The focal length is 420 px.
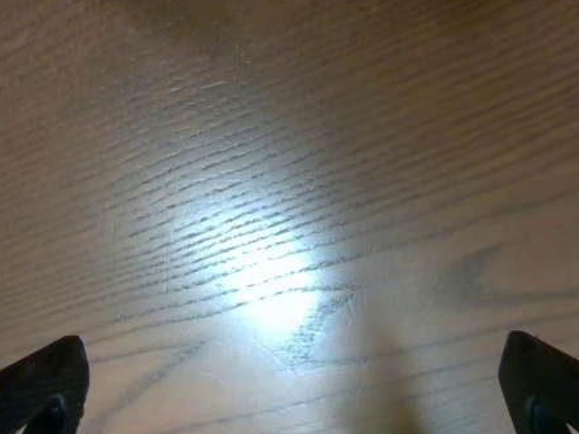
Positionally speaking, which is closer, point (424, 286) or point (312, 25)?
point (312, 25)

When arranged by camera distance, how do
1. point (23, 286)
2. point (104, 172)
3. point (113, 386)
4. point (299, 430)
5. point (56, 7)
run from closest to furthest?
point (56, 7) < point (104, 172) < point (23, 286) < point (113, 386) < point (299, 430)

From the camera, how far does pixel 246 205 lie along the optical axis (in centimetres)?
19.4

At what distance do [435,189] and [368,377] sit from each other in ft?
0.384

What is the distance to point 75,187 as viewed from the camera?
0.187 m

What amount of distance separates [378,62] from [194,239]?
11.4 centimetres

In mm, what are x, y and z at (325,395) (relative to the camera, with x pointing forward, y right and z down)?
(246, 21, 105)

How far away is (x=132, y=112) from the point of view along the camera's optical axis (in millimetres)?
175

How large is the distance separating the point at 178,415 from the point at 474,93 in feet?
0.766

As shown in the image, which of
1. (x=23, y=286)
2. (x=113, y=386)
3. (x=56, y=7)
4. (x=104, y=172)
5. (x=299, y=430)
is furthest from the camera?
(x=299, y=430)

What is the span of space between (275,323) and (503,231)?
0.407 ft

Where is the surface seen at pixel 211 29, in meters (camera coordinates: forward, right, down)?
(0.163, -0.030, -0.073)

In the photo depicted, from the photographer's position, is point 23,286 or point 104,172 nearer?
point 104,172

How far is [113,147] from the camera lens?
0.181 metres

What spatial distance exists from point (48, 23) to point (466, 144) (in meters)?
0.179

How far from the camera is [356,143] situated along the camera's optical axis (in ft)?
0.605

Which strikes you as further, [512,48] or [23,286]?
[23,286]

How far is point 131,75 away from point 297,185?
0.272 feet

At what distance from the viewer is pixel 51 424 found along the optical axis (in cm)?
8.4

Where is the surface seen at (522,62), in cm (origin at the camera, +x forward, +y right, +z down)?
(17.3, 9.7, -6.4)

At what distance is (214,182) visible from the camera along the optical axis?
189mm

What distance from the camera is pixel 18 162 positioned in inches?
7.16

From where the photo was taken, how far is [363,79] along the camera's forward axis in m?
0.173
